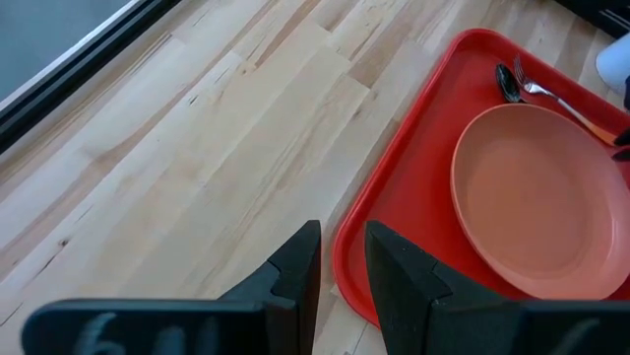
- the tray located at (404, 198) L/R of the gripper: right
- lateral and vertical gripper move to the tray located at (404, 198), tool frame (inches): 3.8 to the right and 3.9 down
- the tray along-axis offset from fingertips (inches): 10.4
